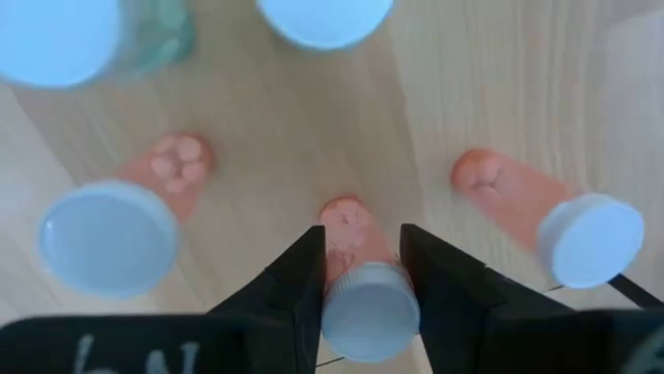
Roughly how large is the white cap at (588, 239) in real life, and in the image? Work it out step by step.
True span ≈ 2.4 cm
Opposite edges: (553, 275), (624, 204)
Apparent span = √((624 − 553)² + (275 − 204)²) = 100 px
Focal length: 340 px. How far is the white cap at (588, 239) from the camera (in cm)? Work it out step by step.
Distance from the camera = focal length × true span ÷ apparent span = 340 × 2.4 ÷ 100 = 8.2 cm
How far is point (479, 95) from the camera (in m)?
0.13
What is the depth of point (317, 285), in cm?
8.0
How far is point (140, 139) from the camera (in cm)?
11.9
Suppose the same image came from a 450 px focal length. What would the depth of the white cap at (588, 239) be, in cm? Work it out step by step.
Distance from the camera = focal length × true span ÷ apparent span = 450 × 2.4 ÷ 100 = 10.8 cm
